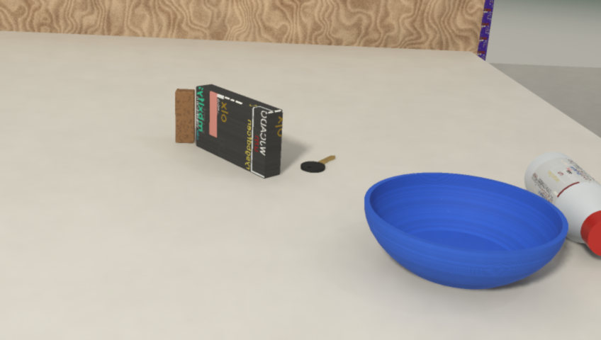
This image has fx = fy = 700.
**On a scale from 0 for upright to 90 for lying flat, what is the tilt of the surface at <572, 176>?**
approx. 74 deg

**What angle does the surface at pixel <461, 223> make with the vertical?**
approx. 49 deg

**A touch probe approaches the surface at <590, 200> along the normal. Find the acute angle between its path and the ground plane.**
approx. 59 deg

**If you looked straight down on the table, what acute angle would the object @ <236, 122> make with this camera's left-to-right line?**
approx. 48 deg

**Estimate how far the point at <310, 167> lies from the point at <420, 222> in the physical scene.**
approx. 14.7 cm

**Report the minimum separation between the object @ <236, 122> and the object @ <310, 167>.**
approx. 2.5 cm

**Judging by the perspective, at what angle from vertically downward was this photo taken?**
approx. 70 deg

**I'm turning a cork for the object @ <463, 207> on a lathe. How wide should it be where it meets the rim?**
approx. 12.8 cm

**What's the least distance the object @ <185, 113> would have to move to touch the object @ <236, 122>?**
approx. 0.8 cm

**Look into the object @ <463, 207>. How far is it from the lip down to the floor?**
approx. 3.7 cm

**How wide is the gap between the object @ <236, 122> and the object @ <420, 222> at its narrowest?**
approx. 12.8 cm

